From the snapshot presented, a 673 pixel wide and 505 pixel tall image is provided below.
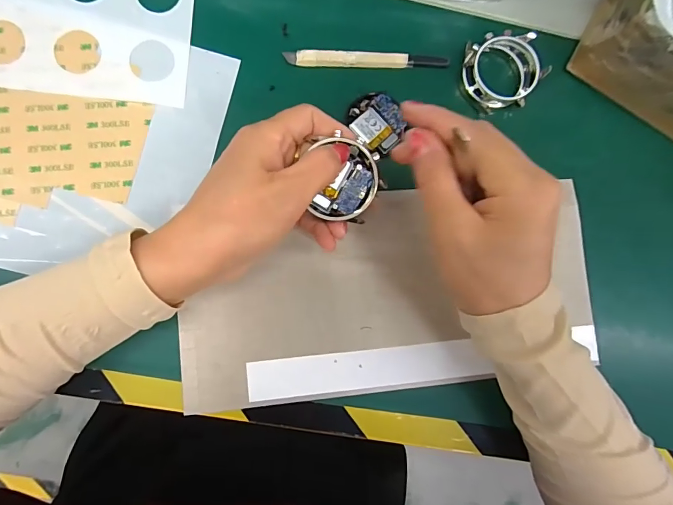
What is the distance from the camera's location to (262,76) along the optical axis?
0.265m

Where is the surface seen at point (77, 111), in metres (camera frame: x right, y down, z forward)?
(-0.165, -0.090, 0.240)

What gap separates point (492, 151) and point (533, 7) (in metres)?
0.193

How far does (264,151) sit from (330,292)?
117 millimetres

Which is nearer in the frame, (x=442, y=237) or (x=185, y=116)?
(x=442, y=237)

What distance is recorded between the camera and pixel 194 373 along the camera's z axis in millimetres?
239

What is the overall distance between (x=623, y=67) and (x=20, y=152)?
1.284ft

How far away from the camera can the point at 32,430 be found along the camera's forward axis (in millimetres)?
863

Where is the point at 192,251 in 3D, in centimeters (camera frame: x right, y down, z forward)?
(-6.9, 0.0, 18.5)

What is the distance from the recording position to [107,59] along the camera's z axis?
24.8 cm

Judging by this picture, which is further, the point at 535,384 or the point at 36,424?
the point at 36,424

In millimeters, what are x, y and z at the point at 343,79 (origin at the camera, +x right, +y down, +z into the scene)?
(4, -119, 279)

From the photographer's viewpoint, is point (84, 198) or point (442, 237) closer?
point (442, 237)

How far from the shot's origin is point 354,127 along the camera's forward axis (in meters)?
0.268

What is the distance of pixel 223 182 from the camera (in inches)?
7.50

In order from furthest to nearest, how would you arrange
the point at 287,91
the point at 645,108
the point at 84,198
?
the point at 645,108 → the point at 287,91 → the point at 84,198

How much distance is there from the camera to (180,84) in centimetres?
25.3

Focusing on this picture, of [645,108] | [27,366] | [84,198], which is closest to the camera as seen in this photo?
[27,366]

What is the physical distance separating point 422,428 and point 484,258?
0.447 feet

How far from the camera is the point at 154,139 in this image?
247 mm

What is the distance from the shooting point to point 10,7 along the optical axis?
23.5 cm

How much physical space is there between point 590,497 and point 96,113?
36.4 cm

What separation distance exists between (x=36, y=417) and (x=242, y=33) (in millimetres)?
1016
